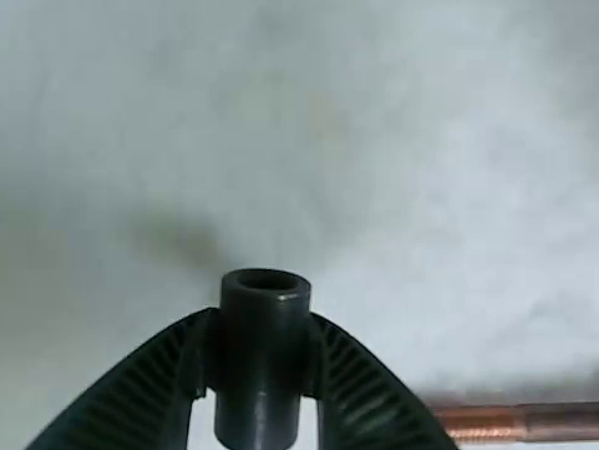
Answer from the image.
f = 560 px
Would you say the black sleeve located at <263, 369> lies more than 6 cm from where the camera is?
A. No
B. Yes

B. Yes

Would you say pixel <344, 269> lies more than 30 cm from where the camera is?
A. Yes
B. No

B. No

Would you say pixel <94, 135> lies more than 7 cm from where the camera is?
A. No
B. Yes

B. Yes

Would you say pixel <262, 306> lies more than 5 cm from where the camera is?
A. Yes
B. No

A. Yes

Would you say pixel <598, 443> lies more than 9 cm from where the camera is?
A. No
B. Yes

B. Yes

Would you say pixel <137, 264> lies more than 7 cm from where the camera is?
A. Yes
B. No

A. Yes

